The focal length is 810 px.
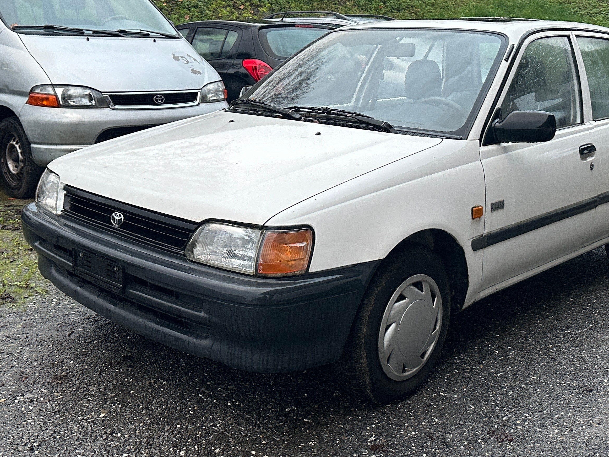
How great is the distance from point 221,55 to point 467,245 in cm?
619

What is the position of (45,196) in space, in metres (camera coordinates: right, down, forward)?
(-1.26, -0.16, 3.93)

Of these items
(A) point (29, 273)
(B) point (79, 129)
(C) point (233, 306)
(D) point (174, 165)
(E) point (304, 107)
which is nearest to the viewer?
(C) point (233, 306)

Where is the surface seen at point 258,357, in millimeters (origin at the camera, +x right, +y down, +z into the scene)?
(-172, 478, 3045)

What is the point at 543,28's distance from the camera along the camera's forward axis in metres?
4.41

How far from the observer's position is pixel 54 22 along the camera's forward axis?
22.8ft

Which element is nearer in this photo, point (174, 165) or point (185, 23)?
point (174, 165)

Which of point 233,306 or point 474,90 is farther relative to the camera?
point 474,90

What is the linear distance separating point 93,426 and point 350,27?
2.79 meters

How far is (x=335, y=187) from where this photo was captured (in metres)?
3.20

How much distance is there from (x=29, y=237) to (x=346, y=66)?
6.24 feet

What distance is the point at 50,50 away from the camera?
649 cm

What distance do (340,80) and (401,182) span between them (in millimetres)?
1206

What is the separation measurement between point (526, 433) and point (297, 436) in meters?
0.95

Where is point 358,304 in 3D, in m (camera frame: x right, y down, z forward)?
(0.21, 0.30, 3.22)

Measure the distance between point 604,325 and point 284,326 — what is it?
2.37 m

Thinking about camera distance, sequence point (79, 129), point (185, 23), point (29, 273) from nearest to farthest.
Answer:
point (29, 273)
point (79, 129)
point (185, 23)

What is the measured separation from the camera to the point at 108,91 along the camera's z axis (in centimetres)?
633

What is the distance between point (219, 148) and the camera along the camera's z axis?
12.3 ft

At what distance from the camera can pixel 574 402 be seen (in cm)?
364

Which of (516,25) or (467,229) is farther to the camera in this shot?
(516,25)

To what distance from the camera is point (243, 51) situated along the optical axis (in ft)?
29.7

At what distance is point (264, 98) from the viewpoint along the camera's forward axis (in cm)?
459
